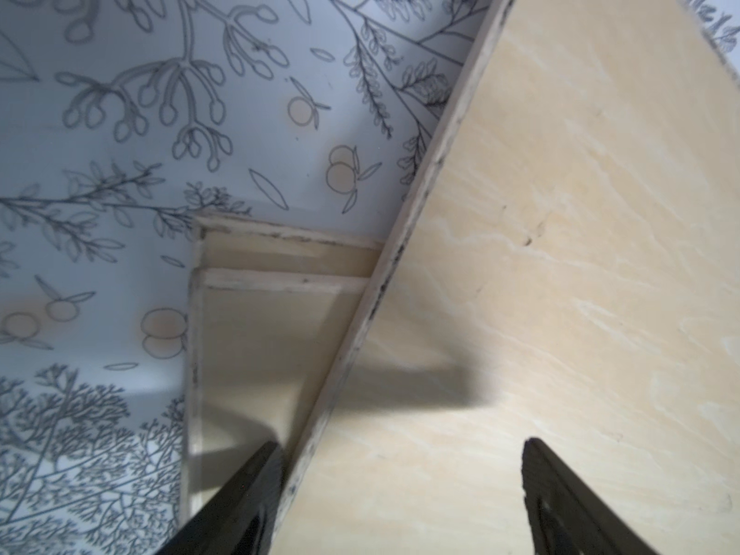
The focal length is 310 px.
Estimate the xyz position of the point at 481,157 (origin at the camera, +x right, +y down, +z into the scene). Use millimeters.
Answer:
(34, -34, 92)

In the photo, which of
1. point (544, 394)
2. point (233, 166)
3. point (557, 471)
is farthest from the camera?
point (544, 394)

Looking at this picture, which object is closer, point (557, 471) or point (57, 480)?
point (557, 471)

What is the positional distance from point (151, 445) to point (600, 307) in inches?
6.26

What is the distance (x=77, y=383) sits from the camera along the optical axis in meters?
0.095

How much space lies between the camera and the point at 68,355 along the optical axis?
9.3cm

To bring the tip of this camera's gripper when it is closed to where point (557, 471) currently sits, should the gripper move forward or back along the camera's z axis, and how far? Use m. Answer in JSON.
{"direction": "back", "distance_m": 0.024}

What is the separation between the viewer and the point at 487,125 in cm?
9.0

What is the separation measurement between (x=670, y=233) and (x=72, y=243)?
7.60 inches

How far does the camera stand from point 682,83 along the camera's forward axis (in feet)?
0.326

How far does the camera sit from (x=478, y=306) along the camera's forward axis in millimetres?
102

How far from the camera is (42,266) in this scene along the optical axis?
87mm

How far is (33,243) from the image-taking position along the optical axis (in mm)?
85

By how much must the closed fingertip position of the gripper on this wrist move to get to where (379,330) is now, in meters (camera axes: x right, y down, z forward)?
(-0.006, -0.034, 0.003)

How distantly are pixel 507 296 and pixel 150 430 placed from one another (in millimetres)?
121

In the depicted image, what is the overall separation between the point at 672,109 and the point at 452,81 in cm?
7.9

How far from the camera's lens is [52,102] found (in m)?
0.079

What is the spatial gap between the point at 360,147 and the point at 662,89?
0.340 ft

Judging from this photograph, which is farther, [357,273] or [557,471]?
[357,273]

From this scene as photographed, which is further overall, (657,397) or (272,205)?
(657,397)

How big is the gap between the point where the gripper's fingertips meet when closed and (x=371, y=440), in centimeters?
1.5

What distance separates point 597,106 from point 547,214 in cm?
3.4

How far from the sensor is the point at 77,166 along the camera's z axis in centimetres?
8.3

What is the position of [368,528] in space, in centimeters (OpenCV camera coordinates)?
(0.0, 8.7, 11.6)

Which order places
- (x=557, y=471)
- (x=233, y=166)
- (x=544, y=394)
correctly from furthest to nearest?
(x=544, y=394)
(x=233, y=166)
(x=557, y=471)

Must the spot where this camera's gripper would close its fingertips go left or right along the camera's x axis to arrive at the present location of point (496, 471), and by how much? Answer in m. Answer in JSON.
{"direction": "right", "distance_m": 0.043}

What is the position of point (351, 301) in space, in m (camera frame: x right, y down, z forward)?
(-0.005, 0.007, 0.096)
